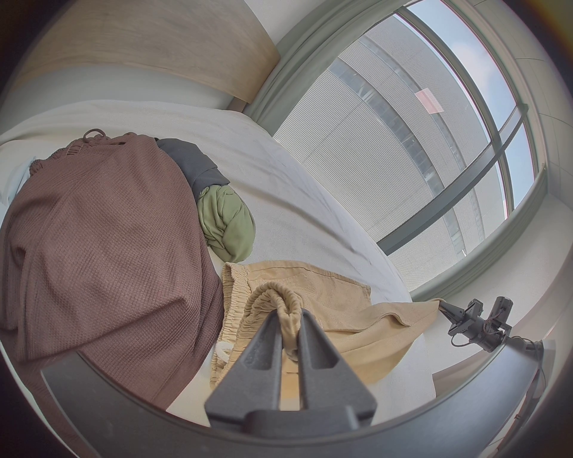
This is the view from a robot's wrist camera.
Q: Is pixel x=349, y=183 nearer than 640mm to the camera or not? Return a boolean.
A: False
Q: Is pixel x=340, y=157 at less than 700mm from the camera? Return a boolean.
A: False
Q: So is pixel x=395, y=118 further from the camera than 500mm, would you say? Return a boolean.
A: True
